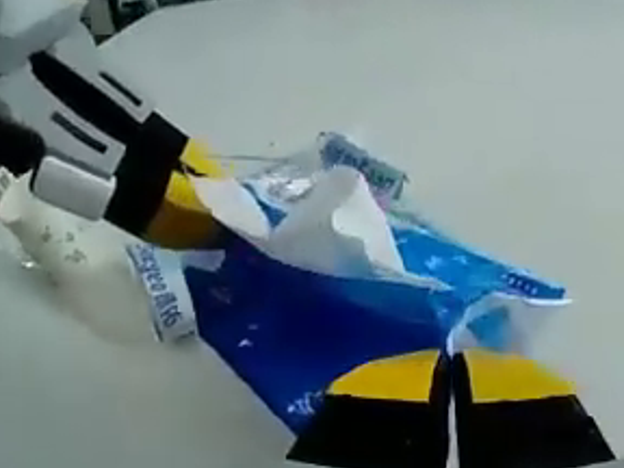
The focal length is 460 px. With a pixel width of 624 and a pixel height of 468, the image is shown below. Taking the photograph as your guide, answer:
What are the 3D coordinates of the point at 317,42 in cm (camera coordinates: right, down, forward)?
(0.0, -28.6, 65.5)

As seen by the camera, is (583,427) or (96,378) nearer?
(583,427)

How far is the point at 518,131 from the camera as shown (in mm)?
398

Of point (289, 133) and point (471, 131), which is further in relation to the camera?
point (289, 133)

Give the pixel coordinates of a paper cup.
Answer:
(35, 232)

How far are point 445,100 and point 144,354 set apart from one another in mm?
385

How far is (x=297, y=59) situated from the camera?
2.029ft

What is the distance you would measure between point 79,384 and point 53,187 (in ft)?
0.719

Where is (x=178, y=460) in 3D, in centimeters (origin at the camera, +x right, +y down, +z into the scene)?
(-8.9, 13.9, 25.1)

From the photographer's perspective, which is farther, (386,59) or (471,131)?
(386,59)

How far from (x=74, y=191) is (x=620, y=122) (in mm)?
461

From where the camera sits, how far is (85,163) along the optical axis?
0.153 metres

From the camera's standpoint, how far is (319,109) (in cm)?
50.1

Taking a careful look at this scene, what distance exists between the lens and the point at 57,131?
14.9 centimetres

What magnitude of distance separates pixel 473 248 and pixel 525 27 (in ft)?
1.498

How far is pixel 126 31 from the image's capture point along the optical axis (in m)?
0.983

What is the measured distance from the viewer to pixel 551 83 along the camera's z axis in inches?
17.74

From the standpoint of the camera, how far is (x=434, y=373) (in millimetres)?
101
